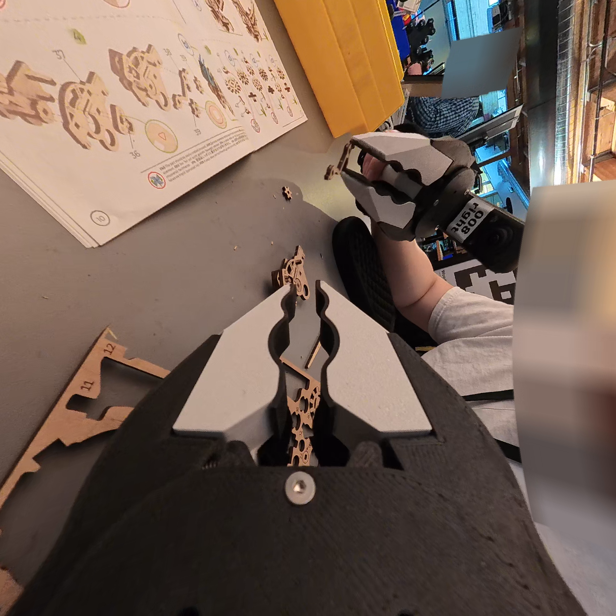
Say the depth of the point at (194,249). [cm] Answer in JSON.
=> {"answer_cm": 14.4}
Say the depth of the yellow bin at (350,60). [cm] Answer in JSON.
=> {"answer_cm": 31.2}
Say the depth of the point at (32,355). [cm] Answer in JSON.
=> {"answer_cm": 8.3}
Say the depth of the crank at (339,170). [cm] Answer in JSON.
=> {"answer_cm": 17.2}
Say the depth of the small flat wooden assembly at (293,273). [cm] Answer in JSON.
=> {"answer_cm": 20.0}
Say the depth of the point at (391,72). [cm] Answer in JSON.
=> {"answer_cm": 30.8}
